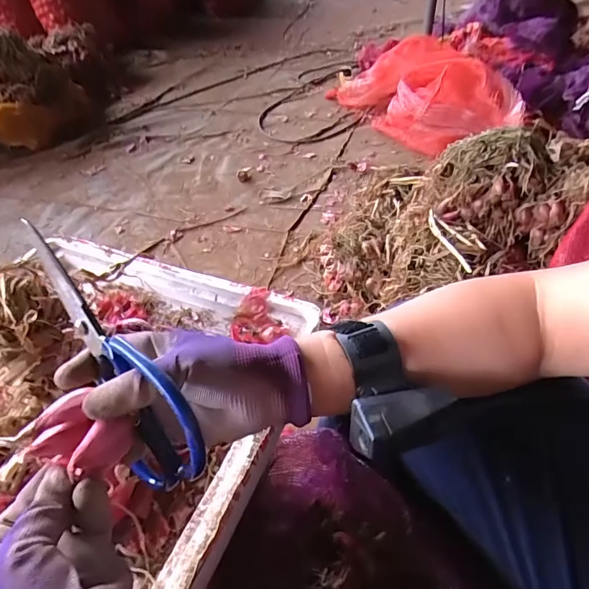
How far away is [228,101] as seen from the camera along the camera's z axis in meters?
1.751

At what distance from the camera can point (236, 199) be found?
1.279m

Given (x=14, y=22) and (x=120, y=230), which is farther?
(x=14, y=22)

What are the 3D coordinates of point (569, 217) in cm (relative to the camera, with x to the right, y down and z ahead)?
(49.9, -13.9, 77.3)

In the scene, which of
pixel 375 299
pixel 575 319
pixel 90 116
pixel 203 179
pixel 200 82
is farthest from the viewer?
pixel 200 82

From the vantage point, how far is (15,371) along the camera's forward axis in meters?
0.356

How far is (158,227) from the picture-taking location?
1.214m

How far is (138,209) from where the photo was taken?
1.292 metres

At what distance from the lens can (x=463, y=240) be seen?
836 mm

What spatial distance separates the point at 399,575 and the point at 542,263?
605 mm

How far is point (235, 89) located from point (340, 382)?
1.873m

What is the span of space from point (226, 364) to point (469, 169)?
75.2 cm

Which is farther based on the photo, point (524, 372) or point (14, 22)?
point (14, 22)

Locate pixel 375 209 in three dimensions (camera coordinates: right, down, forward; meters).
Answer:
(0.214, -0.226, 1.125)

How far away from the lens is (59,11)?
1.938 metres

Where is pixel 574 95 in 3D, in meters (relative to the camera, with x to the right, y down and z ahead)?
(0.926, -0.657, 1.409)

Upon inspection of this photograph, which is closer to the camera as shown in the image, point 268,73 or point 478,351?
point 478,351

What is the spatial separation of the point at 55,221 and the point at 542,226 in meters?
1.255

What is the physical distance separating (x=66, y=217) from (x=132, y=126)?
568mm

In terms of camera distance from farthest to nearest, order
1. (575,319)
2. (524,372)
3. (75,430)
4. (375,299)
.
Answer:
(375,299) → (524,372) → (575,319) → (75,430)

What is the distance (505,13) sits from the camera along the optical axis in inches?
79.07

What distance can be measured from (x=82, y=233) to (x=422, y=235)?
92.0 centimetres

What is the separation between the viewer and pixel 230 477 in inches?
13.78
